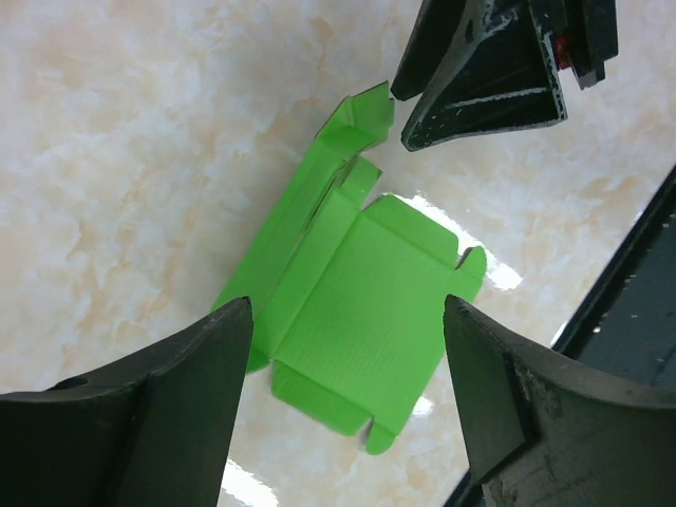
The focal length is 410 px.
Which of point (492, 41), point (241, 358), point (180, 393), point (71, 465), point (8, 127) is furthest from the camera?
point (8, 127)

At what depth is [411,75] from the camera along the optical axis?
236 mm

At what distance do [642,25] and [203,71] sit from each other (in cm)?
34.3

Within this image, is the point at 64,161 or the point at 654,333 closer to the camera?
the point at 64,161

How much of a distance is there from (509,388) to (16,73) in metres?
0.331

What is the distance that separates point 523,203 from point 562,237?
41mm

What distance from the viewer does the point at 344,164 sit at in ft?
0.684

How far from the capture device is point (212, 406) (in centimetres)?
10.7

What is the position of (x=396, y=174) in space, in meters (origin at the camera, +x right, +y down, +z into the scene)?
(0.038, -0.057, 0.294)

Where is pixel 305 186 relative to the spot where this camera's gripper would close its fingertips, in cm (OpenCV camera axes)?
(-1.9, -5.2, 5.3)

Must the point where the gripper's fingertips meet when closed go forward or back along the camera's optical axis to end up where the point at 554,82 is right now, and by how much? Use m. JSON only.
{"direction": "forward", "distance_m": 0.026}

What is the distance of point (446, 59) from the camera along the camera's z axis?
185mm

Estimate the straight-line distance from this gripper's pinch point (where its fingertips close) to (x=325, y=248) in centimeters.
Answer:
13.8

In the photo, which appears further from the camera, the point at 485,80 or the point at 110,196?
the point at 110,196

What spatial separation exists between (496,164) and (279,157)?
0.160 meters

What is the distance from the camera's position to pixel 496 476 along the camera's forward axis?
0.309 ft

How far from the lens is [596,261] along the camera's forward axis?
315 mm

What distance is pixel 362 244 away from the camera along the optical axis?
11.37 inches

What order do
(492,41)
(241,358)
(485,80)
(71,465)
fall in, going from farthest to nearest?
(485,80) > (492,41) > (241,358) > (71,465)

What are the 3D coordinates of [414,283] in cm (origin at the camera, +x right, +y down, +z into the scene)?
(5.0, 2.1, 29.3)

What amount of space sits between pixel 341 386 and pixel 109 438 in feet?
0.766

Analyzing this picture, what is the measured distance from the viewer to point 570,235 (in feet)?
1.026

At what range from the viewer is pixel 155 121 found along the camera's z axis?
0.891 feet

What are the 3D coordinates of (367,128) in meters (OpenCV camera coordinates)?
(0.013, -0.069, 0.226)

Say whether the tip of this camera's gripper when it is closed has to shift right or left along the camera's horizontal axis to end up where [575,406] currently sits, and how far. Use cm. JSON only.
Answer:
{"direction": "right", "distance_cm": 3.4}

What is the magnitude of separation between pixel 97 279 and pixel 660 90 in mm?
444
